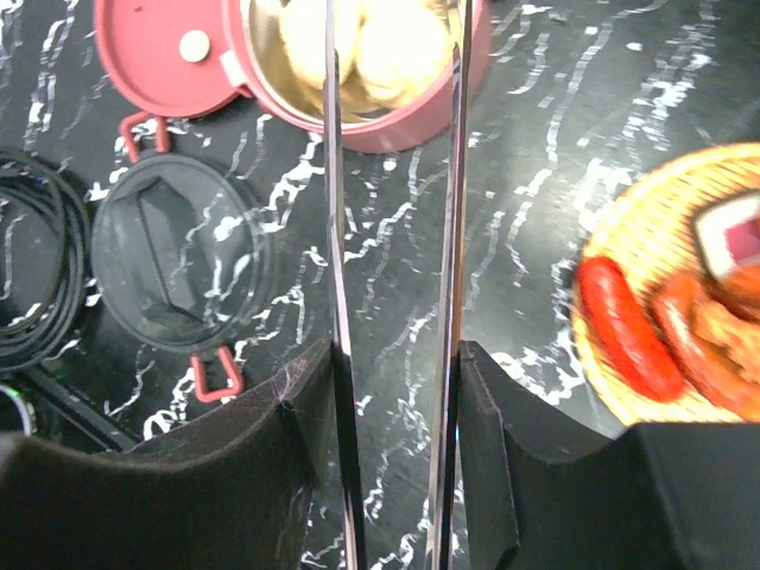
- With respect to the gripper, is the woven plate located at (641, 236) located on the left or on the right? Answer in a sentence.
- The side of the gripper that the woven plate located at (641, 236) is on is the right.
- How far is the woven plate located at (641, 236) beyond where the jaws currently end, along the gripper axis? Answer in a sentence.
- The gripper's remaining advance to be level with the woven plate located at (641, 236) is 12.7 cm.
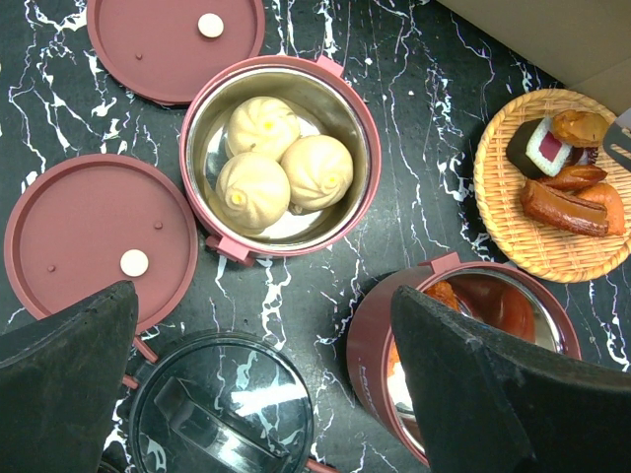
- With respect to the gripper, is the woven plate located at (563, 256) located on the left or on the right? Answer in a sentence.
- The side of the gripper that the woven plate located at (563, 256) is on is the right.
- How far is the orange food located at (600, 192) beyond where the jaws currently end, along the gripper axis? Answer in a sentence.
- The gripper's remaining advance to be level with the orange food located at (600, 192) is 19.2 cm.
